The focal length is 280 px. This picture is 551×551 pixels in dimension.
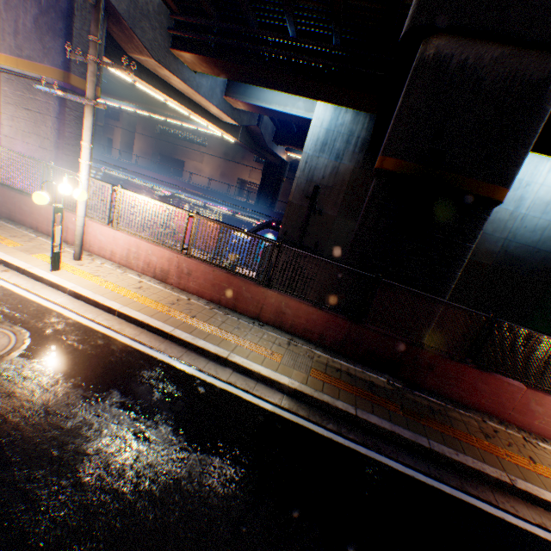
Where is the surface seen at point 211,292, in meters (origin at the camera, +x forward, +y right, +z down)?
(7.74, -1.80, 0.47)

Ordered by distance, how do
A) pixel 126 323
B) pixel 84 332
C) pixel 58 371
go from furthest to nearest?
pixel 126 323, pixel 84 332, pixel 58 371

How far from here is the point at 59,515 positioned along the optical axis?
9.32 ft

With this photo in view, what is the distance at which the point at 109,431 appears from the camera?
12.5 ft

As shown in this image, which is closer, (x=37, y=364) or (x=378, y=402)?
(x=37, y=364)

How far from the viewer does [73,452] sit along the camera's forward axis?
11.2ft

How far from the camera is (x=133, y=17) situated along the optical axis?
33.4 ft

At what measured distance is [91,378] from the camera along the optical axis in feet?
14.9

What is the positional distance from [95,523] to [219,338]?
366cm

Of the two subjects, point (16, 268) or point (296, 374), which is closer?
point (296, 374)

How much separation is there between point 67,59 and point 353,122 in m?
13.2

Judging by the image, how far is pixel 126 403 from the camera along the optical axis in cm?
428

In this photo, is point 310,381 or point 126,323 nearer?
point 310,381

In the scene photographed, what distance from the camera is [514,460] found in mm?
5320

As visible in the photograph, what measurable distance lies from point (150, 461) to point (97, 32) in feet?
28.7

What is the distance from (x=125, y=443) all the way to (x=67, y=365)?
190cm

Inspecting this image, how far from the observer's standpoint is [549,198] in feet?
46.5

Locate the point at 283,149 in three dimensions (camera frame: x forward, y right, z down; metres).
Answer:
(32.28, 0.96, -14.78)

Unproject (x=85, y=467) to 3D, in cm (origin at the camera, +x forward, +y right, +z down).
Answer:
(331, -228, 231)

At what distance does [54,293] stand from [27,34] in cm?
956

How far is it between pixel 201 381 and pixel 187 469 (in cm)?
166

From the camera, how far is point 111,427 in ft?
12.7

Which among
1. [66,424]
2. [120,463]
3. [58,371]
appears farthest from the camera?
[58,371]
